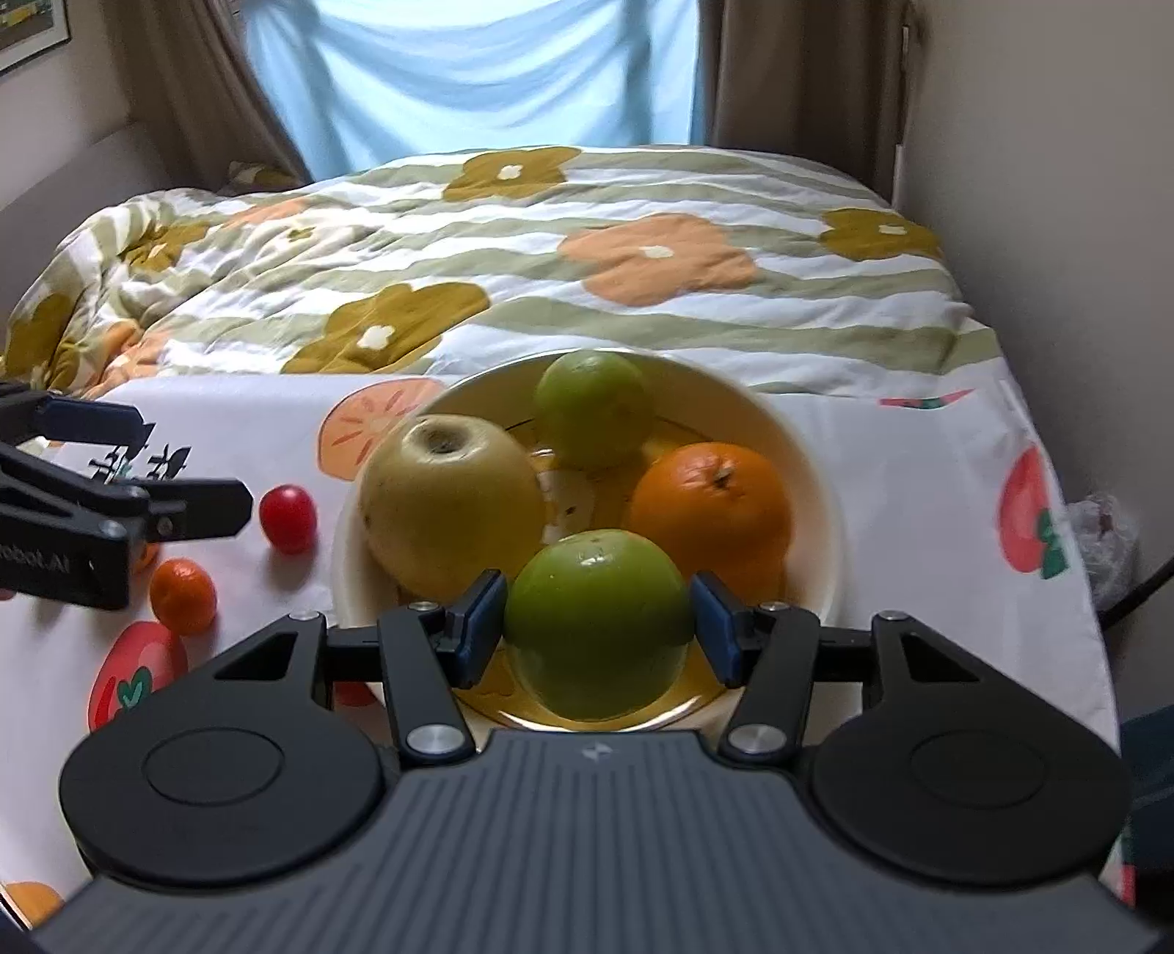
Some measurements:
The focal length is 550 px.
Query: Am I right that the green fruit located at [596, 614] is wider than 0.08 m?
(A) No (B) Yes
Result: A
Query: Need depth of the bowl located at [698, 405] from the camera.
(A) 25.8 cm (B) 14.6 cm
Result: A
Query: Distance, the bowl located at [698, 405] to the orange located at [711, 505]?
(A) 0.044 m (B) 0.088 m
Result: B
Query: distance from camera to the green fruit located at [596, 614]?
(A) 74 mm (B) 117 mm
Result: B
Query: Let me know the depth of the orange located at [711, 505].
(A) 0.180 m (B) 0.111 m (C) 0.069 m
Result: A
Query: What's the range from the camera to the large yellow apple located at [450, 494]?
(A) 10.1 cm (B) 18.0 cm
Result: B
